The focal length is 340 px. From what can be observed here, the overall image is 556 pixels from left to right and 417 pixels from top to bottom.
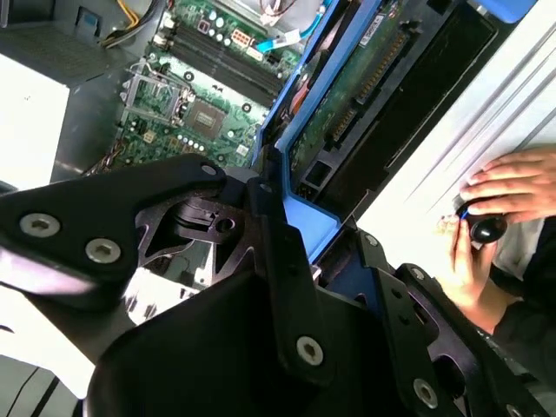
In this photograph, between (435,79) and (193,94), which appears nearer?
(435,79)

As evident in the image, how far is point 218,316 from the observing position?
7.1 cm

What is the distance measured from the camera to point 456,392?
9.1 centimetres

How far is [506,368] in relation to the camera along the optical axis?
0.092 meters

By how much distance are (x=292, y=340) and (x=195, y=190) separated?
5.3 centimetres

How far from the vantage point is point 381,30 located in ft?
0.380

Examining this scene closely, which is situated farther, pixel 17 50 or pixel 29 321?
pixel 17 50

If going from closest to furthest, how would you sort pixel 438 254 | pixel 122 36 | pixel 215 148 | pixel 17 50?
pixel 17 50, pixel 122 36, pixel 215 148, pixel 438 254

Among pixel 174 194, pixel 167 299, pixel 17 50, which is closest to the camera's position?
pixel 174 194

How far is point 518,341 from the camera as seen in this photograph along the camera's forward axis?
0.544 meters

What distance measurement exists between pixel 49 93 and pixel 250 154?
0.228 meters

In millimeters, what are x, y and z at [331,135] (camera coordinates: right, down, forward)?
(20, -26, 126)

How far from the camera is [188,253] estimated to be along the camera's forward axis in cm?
39.8

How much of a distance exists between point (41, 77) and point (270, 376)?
29.9cm

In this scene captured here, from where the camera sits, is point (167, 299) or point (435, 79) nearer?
point (435, 79)

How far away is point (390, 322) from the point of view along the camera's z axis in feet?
0.277

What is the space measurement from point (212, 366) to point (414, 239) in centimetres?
51.7

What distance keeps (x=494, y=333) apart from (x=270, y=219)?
2.126 feet

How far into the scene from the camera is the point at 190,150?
1.453 feet

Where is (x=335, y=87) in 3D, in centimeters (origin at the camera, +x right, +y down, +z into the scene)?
(2.3, -4.6, 13.3)

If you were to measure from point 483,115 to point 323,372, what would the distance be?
465 mm

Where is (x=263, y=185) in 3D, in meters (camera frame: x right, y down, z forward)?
(-0.005, -0.007, 0.118)

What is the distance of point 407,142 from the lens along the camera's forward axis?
4.77 inches
